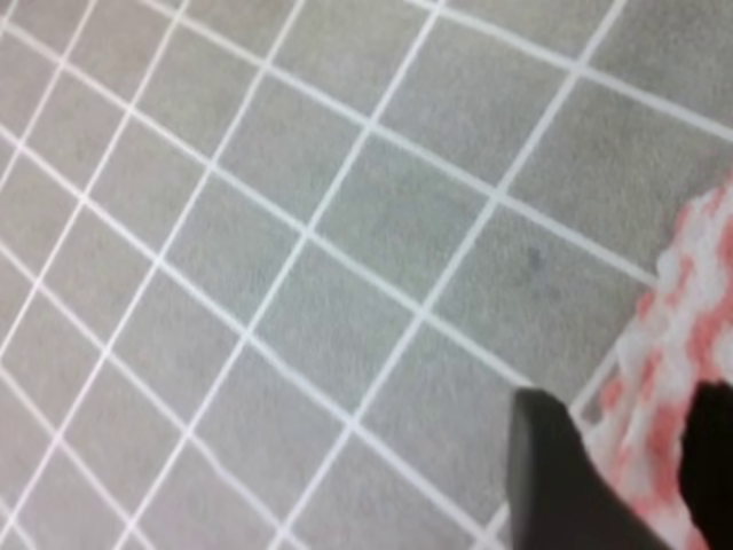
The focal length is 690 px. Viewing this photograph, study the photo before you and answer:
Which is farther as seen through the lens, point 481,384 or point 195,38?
point 195,38

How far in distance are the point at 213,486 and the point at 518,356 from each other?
103 millimetres

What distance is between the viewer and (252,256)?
0.219 m

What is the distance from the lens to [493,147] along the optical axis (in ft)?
0.612

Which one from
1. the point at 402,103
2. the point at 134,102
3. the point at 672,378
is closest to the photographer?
the point at 672,378

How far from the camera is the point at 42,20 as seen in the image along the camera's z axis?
28.4 cm

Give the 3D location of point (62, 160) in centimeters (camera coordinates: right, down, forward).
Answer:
(-11.1, -5.1, 26.7)

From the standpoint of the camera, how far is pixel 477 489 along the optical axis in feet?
0.581

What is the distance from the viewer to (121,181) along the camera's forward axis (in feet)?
0.822

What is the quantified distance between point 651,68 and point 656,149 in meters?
0.021

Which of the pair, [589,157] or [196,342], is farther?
[196,342]

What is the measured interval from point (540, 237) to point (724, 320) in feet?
0.151

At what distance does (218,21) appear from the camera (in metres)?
0.238

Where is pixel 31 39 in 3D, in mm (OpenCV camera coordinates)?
(-131, -104, 286)

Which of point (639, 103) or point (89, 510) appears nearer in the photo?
point (639, 103)

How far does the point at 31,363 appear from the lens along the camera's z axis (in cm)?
26.2

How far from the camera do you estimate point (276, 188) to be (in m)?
0.218

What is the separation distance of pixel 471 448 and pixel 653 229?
0.069m

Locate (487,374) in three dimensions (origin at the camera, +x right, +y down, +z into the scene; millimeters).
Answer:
(34, 20, 180)

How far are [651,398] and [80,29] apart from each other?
0.242 meters

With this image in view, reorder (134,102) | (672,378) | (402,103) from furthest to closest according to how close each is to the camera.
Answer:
(134,102), (402,103), (672,378)

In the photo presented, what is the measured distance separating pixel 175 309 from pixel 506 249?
0.368 ft

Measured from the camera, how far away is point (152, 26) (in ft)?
0.829
